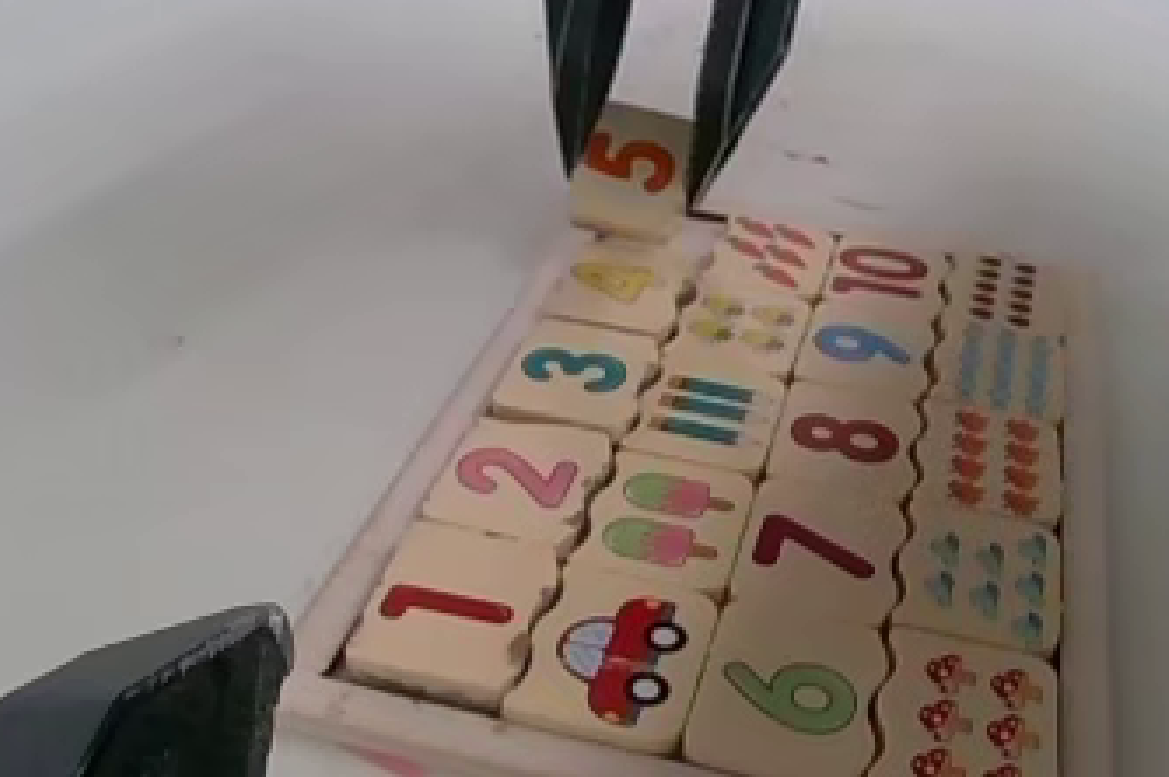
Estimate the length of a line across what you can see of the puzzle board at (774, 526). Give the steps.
True span ≈ 12.9 cm
Opposite edges: (421, 444), (1106, 604)
Span in the image = √((1106 − 421)² + (604 − 444)²) = 703 px
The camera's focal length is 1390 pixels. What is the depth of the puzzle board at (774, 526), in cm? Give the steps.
Depth = focal length × true span ÷ span in the image = 1390 × 12.9 ÷ 703 = 25.5 cm
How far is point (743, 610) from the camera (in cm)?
23.2
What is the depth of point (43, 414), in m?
0.27
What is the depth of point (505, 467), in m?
0.26
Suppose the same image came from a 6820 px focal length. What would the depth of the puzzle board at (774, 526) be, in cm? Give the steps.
Depth = focal length × true span ÷ span in the image = 6820 × 12.9 ÷ 703 = 125.1 cm
